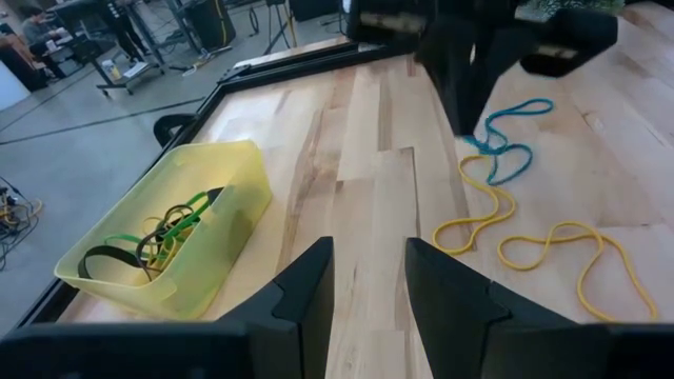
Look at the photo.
Prompt: What's the depth of the spot at pixel (597, 163) in this frame, in meters?
Response: The range from the camera to the spot at pixel (597, 163) is 0.303 meters.

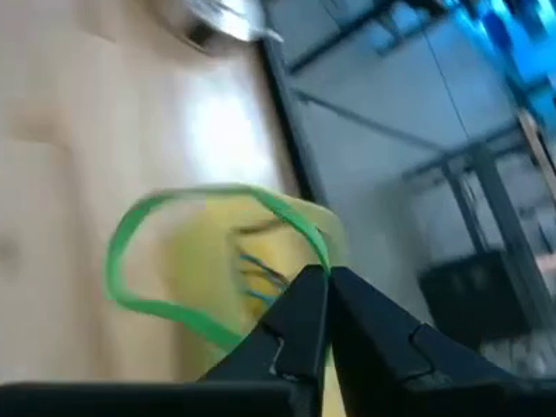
Prompt: What's the depth of the spot at pixel (478, 347) in this frame, in meters?
Response: The range from the camera to the spot at pixel (478, 347) is 2.473 meters.

